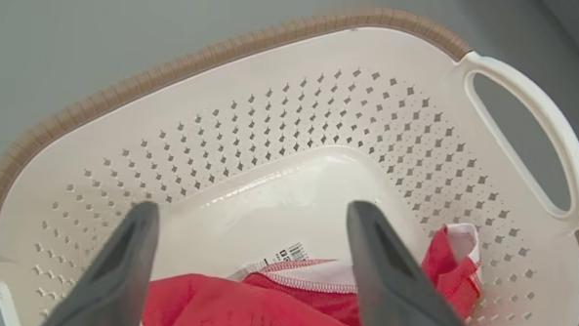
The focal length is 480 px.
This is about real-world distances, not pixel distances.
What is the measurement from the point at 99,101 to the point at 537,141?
38.8cm

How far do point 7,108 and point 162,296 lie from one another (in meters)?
0.242

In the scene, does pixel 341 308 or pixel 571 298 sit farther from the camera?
pixel 341 308

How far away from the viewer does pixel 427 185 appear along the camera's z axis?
1.191 feet

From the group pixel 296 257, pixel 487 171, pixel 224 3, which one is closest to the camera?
pixel 487 171

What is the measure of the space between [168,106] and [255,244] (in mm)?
142

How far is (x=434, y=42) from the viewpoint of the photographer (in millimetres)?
307

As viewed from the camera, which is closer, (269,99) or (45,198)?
(45,198)

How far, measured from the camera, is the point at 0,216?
21.7 centimetres

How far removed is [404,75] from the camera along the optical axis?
0.333 metres

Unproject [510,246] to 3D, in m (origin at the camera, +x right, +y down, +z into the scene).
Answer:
(0.141, 0.054, 0.308)

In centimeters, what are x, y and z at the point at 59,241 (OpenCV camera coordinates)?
(-13.6, 4.6, 26.7)

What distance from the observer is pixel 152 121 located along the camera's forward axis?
281 millimetres

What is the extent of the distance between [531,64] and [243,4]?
0.286 m

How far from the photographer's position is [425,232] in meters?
0.377

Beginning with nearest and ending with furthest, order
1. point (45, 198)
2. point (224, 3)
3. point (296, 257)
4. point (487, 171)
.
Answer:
point (45, 198) < point (487, 171) < point (296, 257) < point (224, 3)

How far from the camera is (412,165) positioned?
1.212ft

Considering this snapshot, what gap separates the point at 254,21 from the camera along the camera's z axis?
0.459 meters

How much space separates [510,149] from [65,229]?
0.274 m

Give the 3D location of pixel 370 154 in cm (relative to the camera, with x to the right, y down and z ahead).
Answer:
(6.7, -0.6, 39.9)

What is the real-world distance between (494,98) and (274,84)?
0.245 m

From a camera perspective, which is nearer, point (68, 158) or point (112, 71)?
point (68, 158)

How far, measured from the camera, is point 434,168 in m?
0.352
